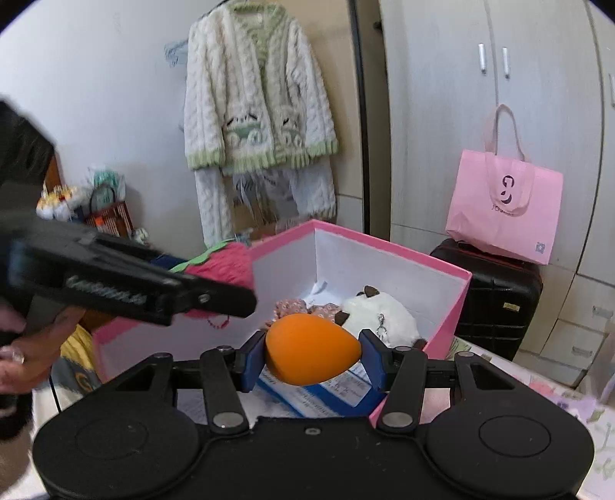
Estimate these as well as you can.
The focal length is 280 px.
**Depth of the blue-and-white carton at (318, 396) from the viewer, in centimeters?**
24.8 cm

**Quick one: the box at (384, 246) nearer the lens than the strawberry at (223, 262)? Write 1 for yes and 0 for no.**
0

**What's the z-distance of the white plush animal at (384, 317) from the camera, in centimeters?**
26.1 cm

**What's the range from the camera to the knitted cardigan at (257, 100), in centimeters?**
80.3 cm

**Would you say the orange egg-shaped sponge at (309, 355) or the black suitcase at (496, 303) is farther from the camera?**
the black suitcase

